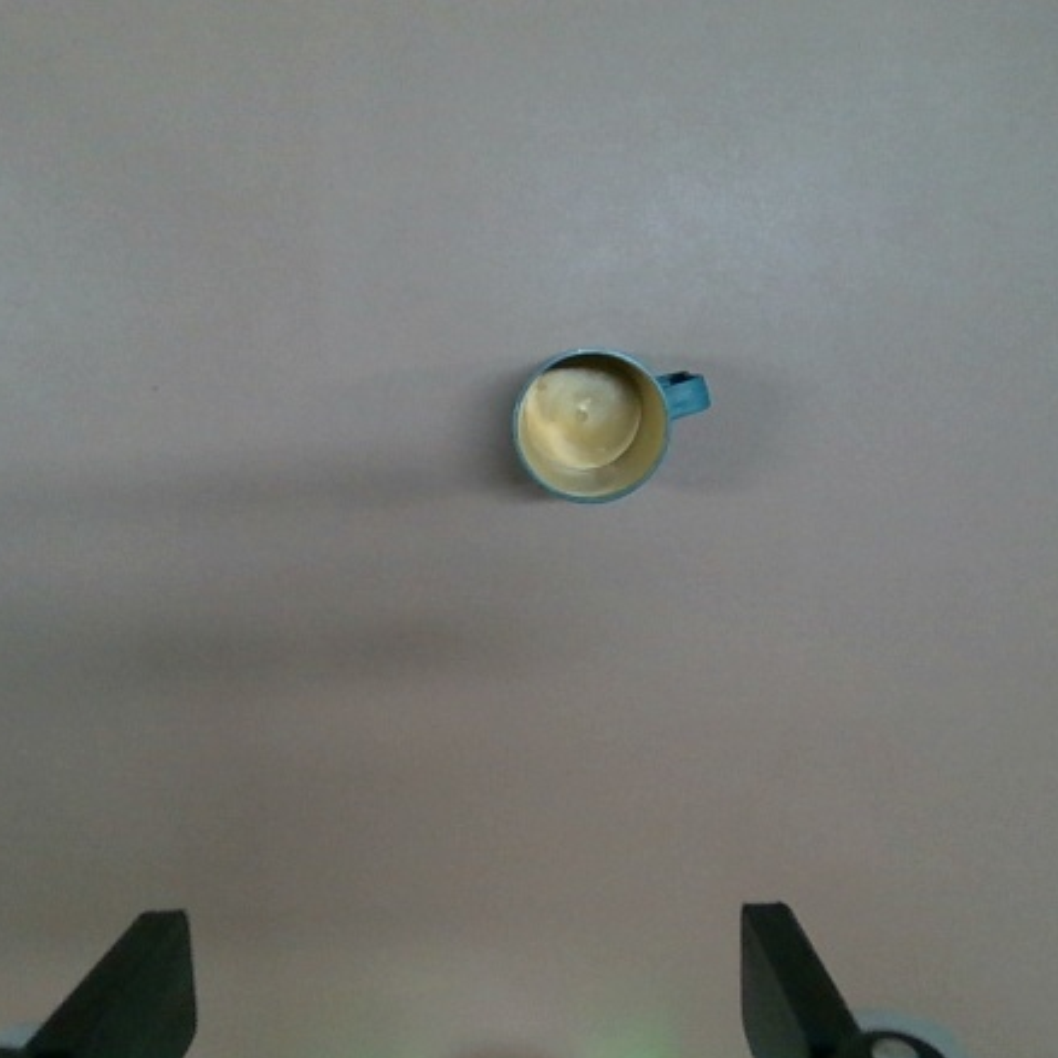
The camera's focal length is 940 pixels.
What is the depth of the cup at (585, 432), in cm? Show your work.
Actual size ≈ 9.2 cm
Endpoints: (541, 485), (642, 366)
Size in pixels = √((642 − 541)² + (485 − 366)²) = 156 px
Depth = focal length × actual size ÷ size in pixels = 940 × 9.2 ÷ 156 = 55.4 cm
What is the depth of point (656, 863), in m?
0.661
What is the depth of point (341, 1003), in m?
0.698
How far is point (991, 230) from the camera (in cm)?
54.9
